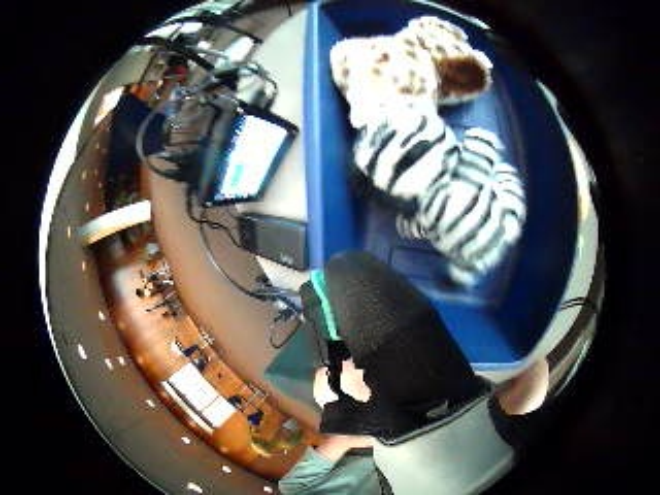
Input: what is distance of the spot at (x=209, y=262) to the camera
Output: approximately 1786 mm
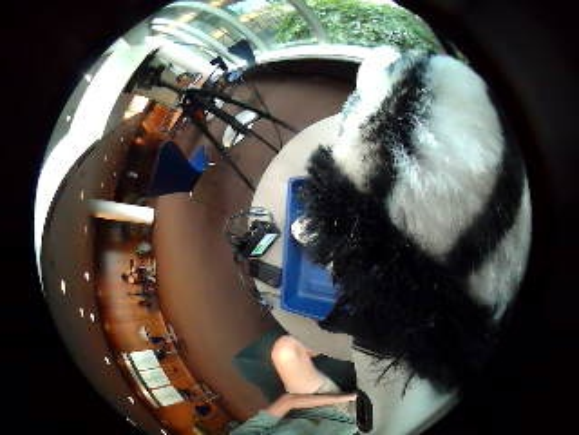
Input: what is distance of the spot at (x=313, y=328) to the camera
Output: approximately 362 mm
